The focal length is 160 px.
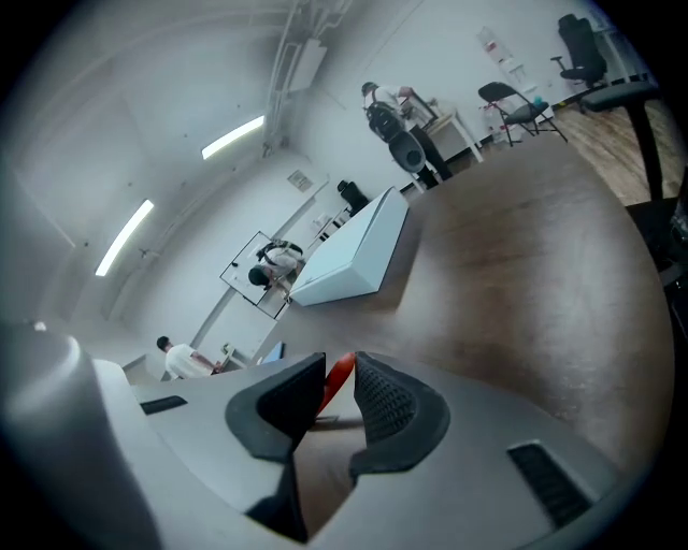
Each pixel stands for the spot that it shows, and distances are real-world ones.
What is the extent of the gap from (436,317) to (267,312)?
10.819ft

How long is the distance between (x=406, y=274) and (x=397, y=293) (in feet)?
0.099

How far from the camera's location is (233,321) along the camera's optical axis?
2.741 metres

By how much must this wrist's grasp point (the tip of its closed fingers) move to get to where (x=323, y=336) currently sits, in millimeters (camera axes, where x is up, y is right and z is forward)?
(-56, -26, 156)

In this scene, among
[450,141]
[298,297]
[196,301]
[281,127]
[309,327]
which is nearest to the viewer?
[309,327]

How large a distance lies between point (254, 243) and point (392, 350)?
3.352m

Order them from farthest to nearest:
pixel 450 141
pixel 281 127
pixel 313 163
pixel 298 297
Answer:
pixel 313 163, pixel 281 127, pixel 450 141, pixel 298 297

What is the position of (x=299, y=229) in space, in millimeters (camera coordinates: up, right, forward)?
(963, -966, 3498)

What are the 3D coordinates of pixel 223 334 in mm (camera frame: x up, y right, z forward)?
(-1213, -2320, 2621)

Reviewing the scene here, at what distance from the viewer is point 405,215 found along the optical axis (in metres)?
0.327

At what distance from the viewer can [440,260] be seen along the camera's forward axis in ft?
0.552

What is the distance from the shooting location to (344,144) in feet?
9.526

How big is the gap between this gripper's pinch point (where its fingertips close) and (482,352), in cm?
10.2

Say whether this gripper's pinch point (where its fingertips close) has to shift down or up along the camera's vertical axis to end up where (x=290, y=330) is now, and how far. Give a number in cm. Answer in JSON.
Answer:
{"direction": "down", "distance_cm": 10.7}

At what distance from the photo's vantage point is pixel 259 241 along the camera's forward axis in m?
2.959

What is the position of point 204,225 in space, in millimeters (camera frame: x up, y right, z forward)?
(949, -2761, 2609)

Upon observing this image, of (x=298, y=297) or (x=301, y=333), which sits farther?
(x=298, y=297)

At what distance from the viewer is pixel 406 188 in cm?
302.4

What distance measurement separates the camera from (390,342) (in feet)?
0.493

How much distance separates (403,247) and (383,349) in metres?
0.166

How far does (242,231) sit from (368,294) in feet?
11.500

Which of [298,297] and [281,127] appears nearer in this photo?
[298,297]

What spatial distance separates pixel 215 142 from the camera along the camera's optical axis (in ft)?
5.023

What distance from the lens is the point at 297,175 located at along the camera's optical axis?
3.540m

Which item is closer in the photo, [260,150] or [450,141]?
[450,141]

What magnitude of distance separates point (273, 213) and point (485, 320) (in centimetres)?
376.5

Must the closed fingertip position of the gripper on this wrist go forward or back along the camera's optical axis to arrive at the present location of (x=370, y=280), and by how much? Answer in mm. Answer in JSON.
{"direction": "forward", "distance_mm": 118}
